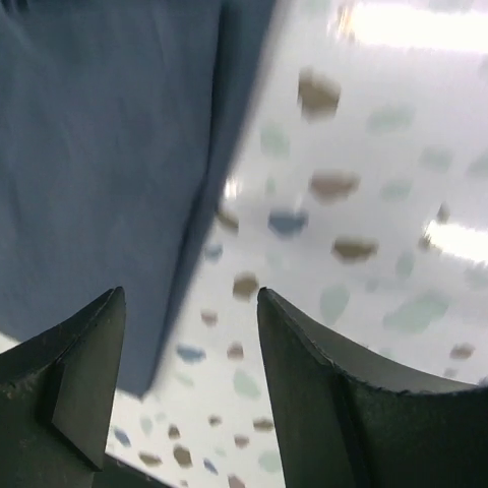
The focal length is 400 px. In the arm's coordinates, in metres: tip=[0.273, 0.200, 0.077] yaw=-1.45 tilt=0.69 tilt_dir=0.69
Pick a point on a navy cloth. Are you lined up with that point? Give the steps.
Navy cloth: at (45, 175)
Where the gripper would land if it went straight down: (242, 250)
Error right in the picture ≈ -0.115 m
Error up in the picture ≈ 0.034 m
Picture right, in the arm's axes = (cos(yaw), sin(yaw)) = (cos(-1.45), sin(-1.45)) = (0.121, -0.993)
Picture up, in the arm's axes = (-sin(yaw), cos(yaw)) = (0.993, 0.121)
Move = error right * picture right + error up * picture up = -0.115 * (0.121, -0.993) + 0.034 * (0.993, 0.121) = (0.020, 0.118) m
Goal = tip + move = (0.273, 0.200) + (0.020, 0.118) = (0.293, 0.318) m
Length of the move = sqrt(0.020^2 + 0.118^2) = 0.120 m
Lined up (within 0.02 m)? 0.120 >= 0.02, so no
